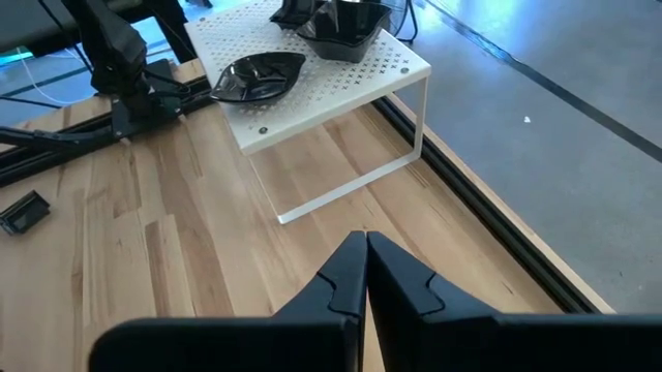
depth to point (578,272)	1.199m
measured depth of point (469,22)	2.236m
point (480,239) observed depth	0.409m
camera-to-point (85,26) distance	0.471m
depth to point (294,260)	0.424m
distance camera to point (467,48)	2.069m
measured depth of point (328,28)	0.424m
